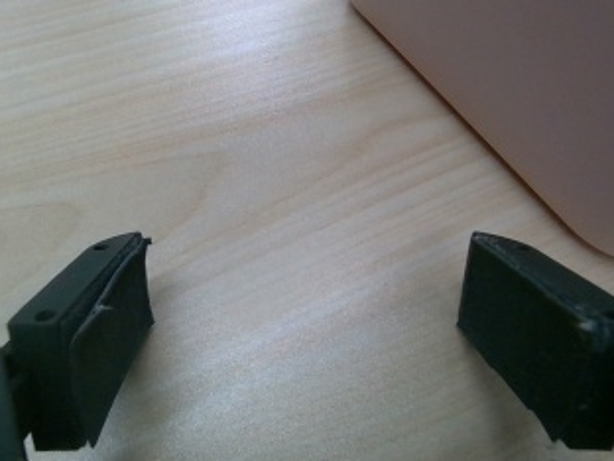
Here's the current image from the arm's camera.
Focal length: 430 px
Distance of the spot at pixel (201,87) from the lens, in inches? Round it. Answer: 5 in
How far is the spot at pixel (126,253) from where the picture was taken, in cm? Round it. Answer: 8 cm
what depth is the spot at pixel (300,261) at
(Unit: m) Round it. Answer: 0.11 m
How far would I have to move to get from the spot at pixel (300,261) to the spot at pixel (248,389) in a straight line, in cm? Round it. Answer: 3 cm
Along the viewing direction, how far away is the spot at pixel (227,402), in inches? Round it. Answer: 4 in
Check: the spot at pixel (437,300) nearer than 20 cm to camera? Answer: yes
